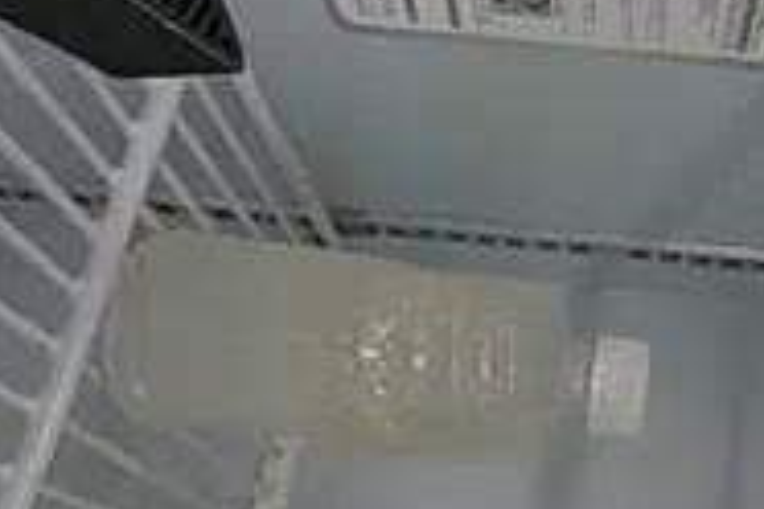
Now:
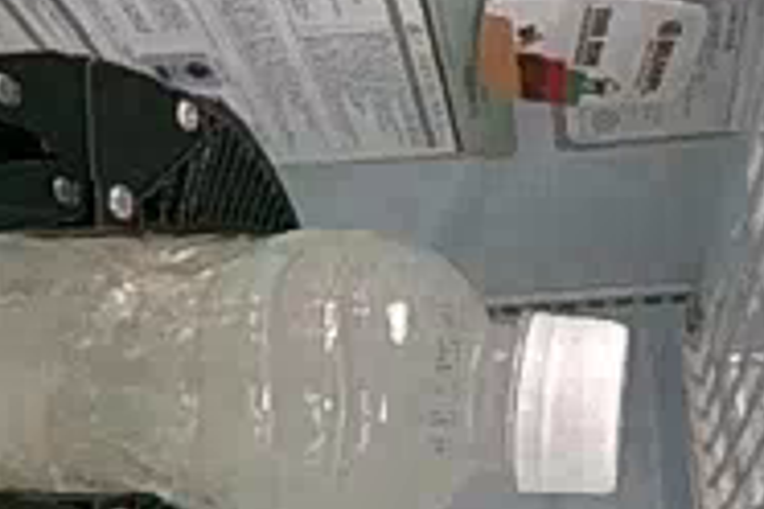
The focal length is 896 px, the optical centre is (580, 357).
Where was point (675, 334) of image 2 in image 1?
out of view
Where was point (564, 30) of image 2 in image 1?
out of view
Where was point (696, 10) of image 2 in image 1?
out of view
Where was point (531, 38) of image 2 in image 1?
out of view
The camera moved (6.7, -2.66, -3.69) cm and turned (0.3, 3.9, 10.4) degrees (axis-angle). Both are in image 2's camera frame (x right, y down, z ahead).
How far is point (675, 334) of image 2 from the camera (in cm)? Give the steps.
Match in image 1: out of view, so can't triangulate
Depth by eye ~ 45.9 cm
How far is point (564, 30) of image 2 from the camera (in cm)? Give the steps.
Match in image 1: out of view, so can't triangulate
Depth by eye ~ 26.2 cm
